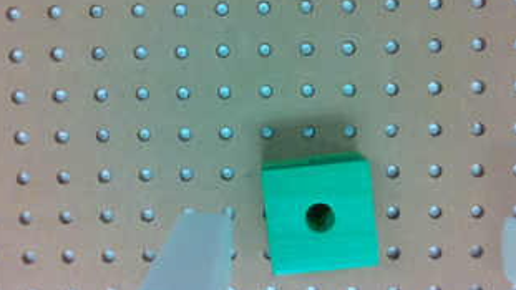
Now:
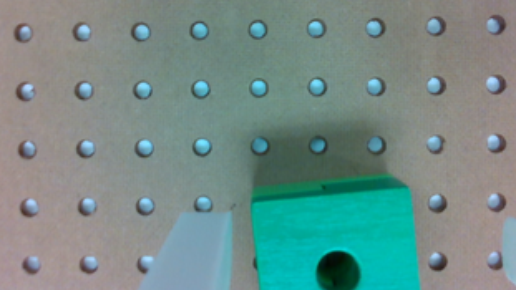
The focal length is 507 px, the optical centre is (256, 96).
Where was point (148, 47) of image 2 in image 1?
[187, 63]
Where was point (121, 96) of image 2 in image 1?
[168, 98]
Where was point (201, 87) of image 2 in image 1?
[224, 90]
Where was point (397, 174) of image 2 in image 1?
[364, 152]
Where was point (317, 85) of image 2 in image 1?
[307, 89]
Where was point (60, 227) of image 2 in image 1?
[126, 190]
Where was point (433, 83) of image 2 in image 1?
[390, 87]
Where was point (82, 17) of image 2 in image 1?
[140, 42]
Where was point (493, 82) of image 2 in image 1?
[433, 86]
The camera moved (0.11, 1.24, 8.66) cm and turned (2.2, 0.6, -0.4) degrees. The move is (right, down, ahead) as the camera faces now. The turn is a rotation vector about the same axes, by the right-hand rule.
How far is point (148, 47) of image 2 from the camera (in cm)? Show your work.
Match in image 1: (187, 63)
Lens distortion: small
Without the rotation = (187, 63) rotated by (-2.2, -0.6, 0.4) degrees = (182, 82)
Disparity in y = 82 - 47 = 35 px
Pixels from centre = 82 - 96 = -14 px
Depth = (focal length · move down - pixels from centre · move ahead) / disparity = (507 · 1.24 - (-14) · 8.66) / 35 = (628.68 - (-121.24)) / 35 = 749.92 / 35 = 21.4 cm
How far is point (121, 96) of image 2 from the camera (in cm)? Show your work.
Match in image 1: (168, 98)
Lens distortion: small
Without the rotation = (168, 98) rotated by (-2.2, -0.6, 0.4) degrees = (162, 117)
Disparity in x = 162 - 121 = 41 px
Pixels from centre = 162 - 256 = -94 px
Depth = (focal length · move right - pixels from centre · move ahead) / disparity = (507 · 0.11 - (-94) · 8.66) / 41 = (55.77 - (-814.04)) / 41 = 869.81 / 41 = 21.2 cm
